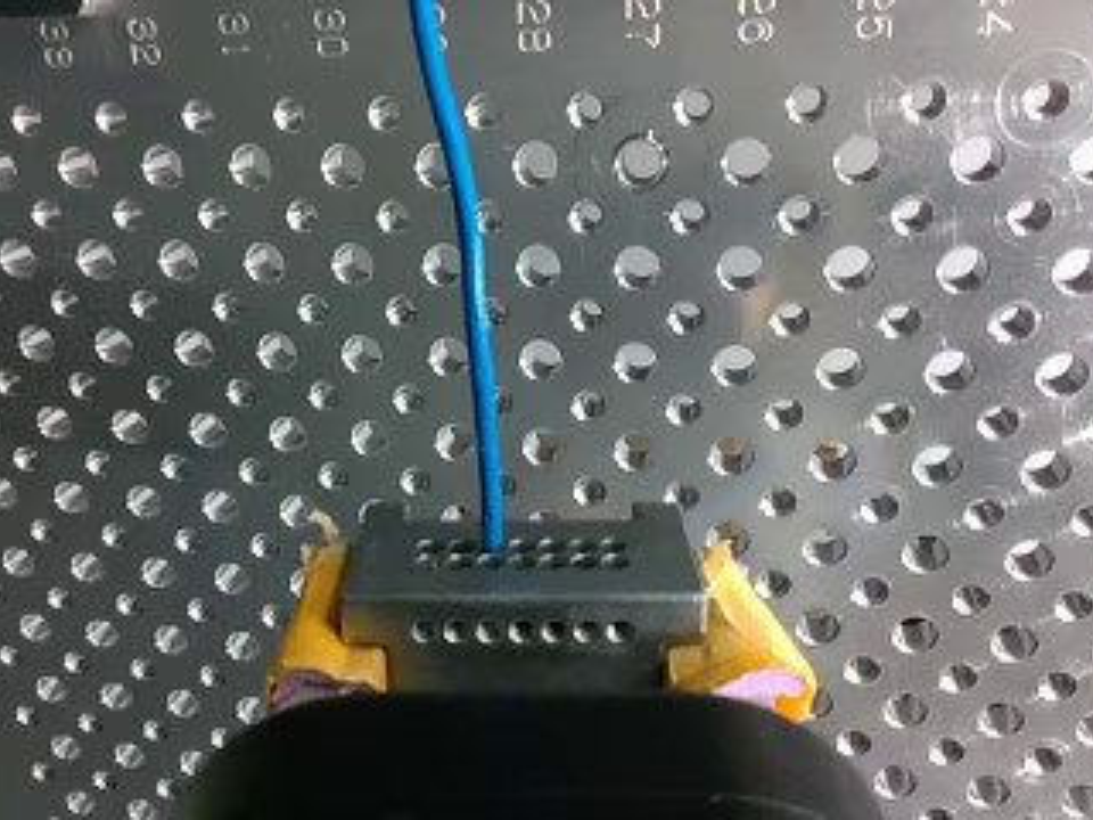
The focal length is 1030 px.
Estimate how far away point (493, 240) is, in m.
0.209
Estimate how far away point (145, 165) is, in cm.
21.9
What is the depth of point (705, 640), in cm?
11.7
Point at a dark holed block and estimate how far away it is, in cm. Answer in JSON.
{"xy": [551, 616], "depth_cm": 11.6}
